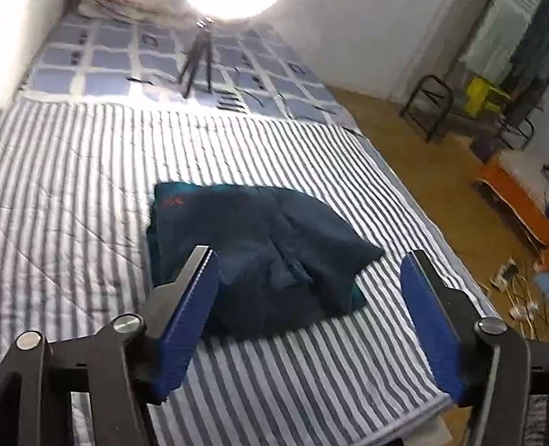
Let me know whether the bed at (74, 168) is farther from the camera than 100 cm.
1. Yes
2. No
2. No
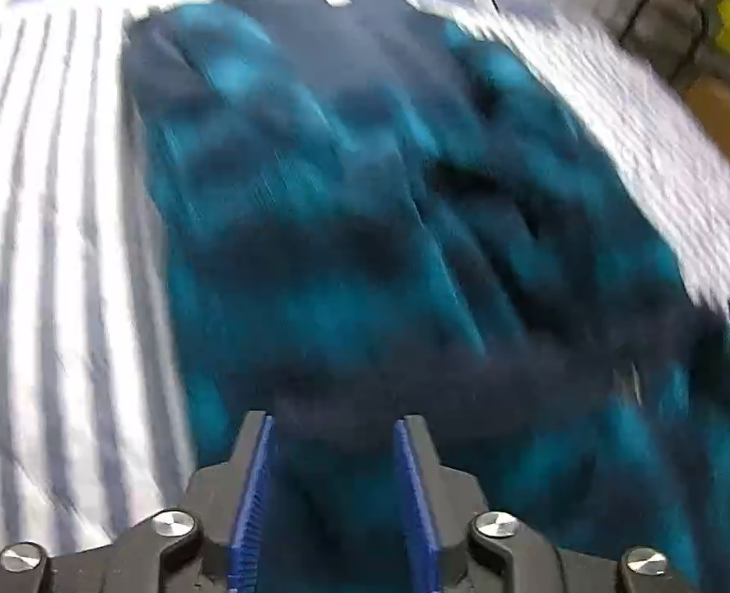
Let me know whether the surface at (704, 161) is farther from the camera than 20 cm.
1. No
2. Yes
2. Yes
